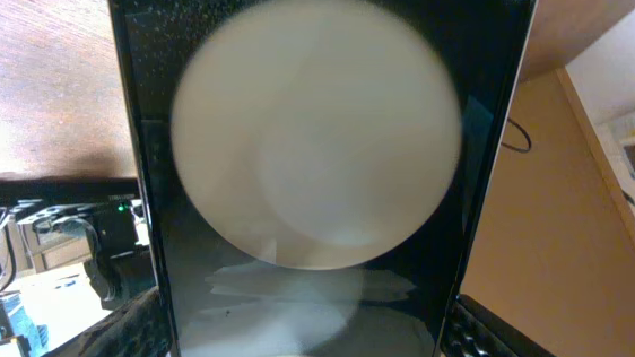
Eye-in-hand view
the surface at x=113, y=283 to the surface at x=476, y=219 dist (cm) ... 48
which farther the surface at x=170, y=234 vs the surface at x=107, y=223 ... surface at x=107, y=223
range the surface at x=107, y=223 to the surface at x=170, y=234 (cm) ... 47
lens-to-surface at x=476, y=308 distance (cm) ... 8
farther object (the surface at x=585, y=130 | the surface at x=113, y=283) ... surface at x=585, y=130
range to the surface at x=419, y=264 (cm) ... 8
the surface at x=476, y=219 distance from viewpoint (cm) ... 8
